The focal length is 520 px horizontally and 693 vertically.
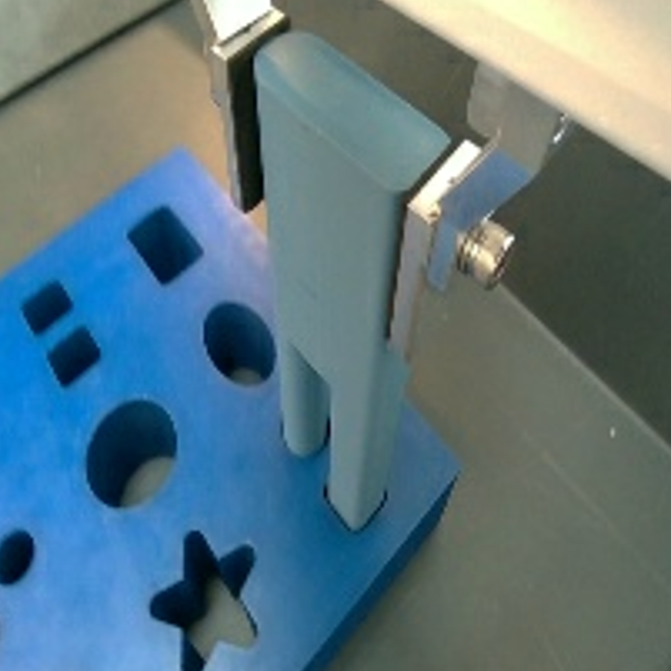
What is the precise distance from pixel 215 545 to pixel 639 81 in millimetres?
201

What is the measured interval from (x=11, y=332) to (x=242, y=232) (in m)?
0.131

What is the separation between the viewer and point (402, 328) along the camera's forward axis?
0.417 ft

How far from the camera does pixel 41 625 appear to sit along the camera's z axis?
204 mm

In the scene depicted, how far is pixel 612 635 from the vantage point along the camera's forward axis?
25.7cm

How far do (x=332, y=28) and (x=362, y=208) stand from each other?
1.039ft

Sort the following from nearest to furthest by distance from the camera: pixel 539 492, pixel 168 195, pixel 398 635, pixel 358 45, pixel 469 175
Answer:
pixel 469 175 < pixel 398 635 < pixel 539 492 < pixel 168 195 < pixel 358 45

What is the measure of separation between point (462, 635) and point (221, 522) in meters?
0.125

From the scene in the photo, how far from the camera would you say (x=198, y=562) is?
0.241 meters

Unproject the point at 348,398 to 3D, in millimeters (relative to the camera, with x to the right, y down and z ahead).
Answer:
(4, 15, 164)

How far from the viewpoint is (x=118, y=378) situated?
257 millimetres

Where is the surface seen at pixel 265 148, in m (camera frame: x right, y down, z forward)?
(-0.018, -0.036, 0.134)

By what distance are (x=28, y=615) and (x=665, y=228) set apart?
0.324 meters

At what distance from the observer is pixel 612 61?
0.070 m

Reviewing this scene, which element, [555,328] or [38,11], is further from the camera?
[38,11]

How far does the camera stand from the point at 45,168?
393 millimetres

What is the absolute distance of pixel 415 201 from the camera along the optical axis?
10.8 centimetres

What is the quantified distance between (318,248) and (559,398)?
228 mm

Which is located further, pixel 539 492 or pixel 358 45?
pixel 358 45

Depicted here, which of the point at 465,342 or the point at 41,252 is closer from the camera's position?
the point at 41,252

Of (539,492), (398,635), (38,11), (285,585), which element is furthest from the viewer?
(38,11)

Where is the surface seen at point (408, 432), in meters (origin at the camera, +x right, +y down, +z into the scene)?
(0.034, 0.034, 0.248)

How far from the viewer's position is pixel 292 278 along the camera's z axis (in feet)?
0.508
